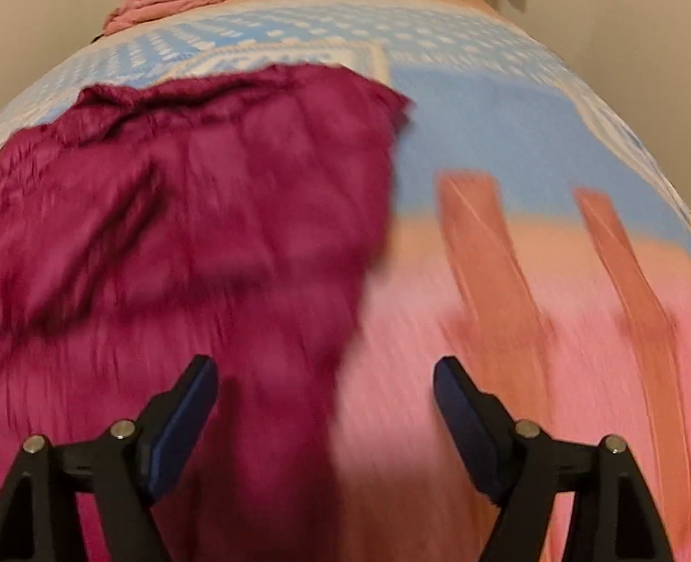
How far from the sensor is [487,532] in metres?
0.10

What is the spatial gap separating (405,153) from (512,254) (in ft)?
0.38

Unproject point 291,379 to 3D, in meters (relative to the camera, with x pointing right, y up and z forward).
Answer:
(-0.021, -0.038, 0.126)

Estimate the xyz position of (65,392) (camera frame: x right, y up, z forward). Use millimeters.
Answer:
(-126, -53, 109)

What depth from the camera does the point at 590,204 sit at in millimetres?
213

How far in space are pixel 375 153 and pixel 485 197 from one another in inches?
3.44

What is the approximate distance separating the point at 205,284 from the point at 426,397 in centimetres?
11.1

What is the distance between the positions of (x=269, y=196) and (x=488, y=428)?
14.8 cm

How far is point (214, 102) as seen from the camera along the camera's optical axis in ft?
0.83

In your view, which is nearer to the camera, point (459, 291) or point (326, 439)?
point (326, 439)

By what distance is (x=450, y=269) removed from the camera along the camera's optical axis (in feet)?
0.60

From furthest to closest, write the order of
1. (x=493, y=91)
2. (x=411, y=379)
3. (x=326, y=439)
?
1. (x=493, y=91)
2. (x=411, y=379)
3. (x=326, y=439)

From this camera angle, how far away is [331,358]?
13.8 cm

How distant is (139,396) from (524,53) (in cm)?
71.9

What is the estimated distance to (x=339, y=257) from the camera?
0.15m

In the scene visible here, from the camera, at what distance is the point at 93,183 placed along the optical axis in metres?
0.16

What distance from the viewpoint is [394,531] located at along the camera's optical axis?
0.10m

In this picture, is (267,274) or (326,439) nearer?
(326,439)

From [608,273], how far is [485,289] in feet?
0.33

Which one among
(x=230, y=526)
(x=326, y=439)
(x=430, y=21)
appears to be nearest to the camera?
(x=230, y=526)

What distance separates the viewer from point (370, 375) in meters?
0.15

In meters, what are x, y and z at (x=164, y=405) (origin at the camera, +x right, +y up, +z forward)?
(-0.049, -0.035, 0.079)
